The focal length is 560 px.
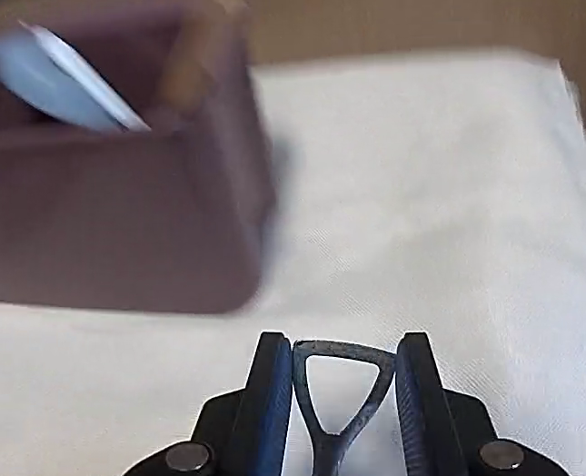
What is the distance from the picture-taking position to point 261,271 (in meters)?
0.240

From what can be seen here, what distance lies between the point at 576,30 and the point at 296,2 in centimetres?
18.9

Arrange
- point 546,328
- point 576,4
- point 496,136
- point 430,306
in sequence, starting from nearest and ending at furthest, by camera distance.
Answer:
point 546,328 < point 430,306 < point 496,136 < point 576,4

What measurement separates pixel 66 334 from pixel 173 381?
0.063 meters

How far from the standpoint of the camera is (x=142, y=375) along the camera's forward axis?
0.714ft

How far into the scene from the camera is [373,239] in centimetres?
24.6

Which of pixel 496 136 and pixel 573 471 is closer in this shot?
pixel 573 471

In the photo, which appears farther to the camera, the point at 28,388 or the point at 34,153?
the point at 28,388

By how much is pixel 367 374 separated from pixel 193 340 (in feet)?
0.239

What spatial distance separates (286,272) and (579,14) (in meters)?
0.261

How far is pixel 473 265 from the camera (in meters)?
0.219

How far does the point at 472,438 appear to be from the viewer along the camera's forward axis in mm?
82

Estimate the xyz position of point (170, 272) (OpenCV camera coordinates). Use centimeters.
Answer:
(-4.7, 1.3, 21.1)

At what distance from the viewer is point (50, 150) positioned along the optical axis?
0.167m

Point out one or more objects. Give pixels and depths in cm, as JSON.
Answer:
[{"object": "box", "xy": [94, 213], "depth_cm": 19.0}]

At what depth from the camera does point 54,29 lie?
0.222 m

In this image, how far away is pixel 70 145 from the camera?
0.165 meters

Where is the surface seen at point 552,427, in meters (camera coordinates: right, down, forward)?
(0.085, 0.065, 0.165)
